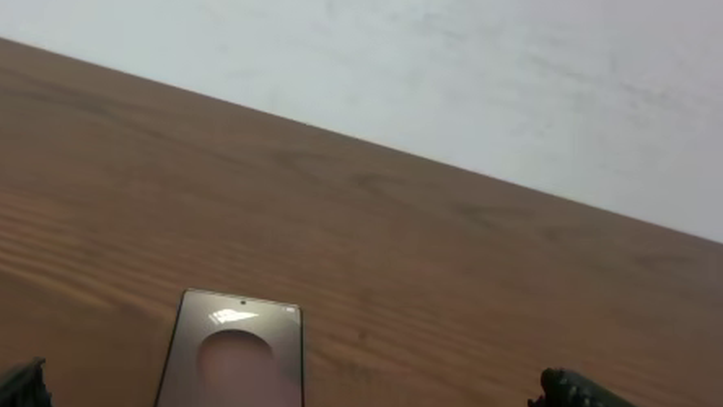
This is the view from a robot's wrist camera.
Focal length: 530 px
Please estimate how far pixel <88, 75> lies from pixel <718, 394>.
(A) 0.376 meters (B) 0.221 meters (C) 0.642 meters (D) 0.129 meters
(C)
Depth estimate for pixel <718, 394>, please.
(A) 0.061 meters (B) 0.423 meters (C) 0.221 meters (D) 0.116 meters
(B)
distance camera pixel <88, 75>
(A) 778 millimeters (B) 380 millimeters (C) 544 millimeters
(C)
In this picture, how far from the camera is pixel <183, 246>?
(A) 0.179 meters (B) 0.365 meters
(B)
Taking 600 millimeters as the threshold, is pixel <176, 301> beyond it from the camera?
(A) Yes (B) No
(B)
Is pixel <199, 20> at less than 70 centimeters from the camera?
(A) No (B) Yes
(B)
